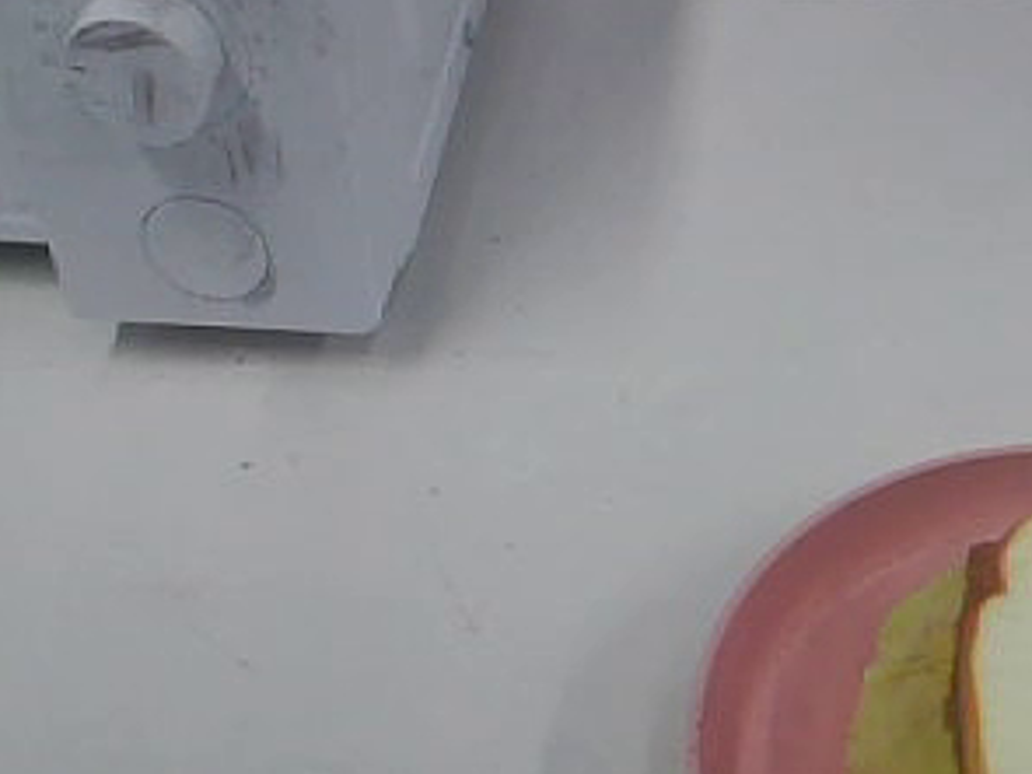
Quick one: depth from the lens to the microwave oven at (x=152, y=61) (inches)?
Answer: 17.4 in
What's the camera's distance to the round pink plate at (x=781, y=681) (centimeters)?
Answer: 44.3 cm
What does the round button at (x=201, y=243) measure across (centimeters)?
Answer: 3.6 cm
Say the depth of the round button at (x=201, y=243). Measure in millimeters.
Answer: 503 mm
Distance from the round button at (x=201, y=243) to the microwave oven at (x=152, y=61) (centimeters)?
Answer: 6.9 cm
